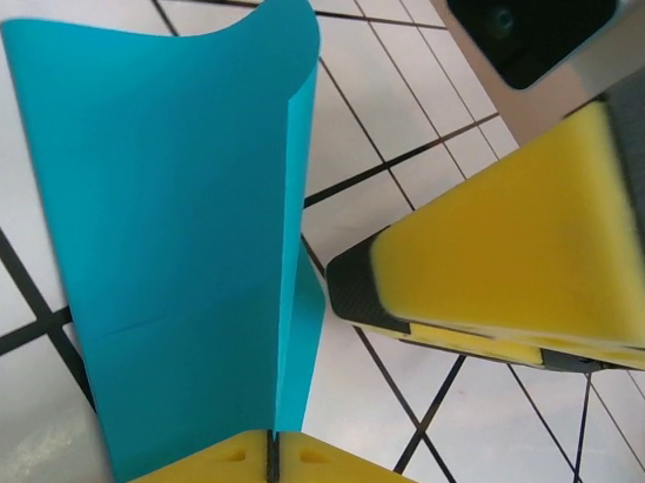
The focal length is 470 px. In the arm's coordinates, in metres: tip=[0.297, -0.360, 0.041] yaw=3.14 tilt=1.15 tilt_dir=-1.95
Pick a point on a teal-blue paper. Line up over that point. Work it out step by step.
Teal-blue paper: at (168, 141)
Spot straight below the gripper: (191, 475)
Error right in the picture ≈ -0.024 m
Error up in the picture ≈ 0.092 m
Picture right, in the arm's axes = (cos(yaw), sin(yaw)) = (cos(3.14), sin(3.14)) = (-1.000, 0.002)
Picture up, in the arm's axes = (-sin(yaw), cos(yaw)) = (-0.002, -1.000)
Move = error right × picture right + error up × picture up = -0.024 × (-1.000, 0.002) + 0.092 × (-0.002, -1.000) = (0.024, -0.092) m
New position = tip + move = (0.297, -0.360) + (0.024, -0.092) = (0.321, -0.452) m
Distance to move = √(0.024² + (-0.092)²) = 0.095 m
Lined up already (within 0.02 m)? 0.095 ≥ 0.02, so no
